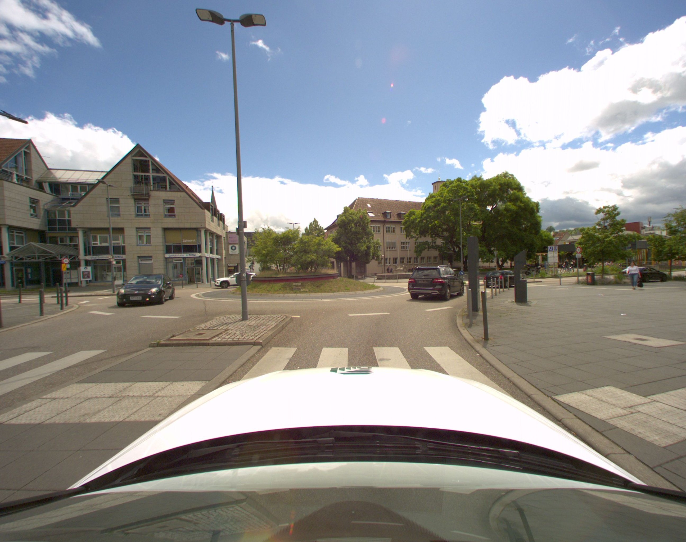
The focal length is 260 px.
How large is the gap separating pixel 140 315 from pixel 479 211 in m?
40.0

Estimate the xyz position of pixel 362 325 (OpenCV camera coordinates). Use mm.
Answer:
(419, 1534, 7182)

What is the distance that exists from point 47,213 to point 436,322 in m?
44.7

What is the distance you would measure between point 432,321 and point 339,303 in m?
5.43

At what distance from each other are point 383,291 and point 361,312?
31.1ft

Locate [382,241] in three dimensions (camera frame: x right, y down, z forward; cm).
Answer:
(739, -591, 5541)

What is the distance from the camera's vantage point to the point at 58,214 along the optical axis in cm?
3036

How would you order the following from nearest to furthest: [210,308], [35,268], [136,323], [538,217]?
[136,323] < [210,308] < [35,268] < [538,217]

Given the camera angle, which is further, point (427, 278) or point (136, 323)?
point (427, 278)

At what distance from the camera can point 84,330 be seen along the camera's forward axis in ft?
22.9

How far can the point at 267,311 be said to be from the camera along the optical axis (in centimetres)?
984

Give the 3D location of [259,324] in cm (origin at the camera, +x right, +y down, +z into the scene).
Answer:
(-232, 143, 675)

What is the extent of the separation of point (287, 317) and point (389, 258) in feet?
148

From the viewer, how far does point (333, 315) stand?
8.85 m

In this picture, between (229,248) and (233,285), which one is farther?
(229,248)

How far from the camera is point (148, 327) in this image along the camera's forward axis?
726 cm

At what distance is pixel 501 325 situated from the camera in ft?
21.6

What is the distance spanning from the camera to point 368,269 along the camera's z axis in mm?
54081

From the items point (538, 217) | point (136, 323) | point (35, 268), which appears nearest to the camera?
point (136, 323)

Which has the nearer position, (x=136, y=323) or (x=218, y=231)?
(x=136, y=323)

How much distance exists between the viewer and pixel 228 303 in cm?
1261

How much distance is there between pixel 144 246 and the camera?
30.7 metres

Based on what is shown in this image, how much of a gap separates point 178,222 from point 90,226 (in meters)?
8.88
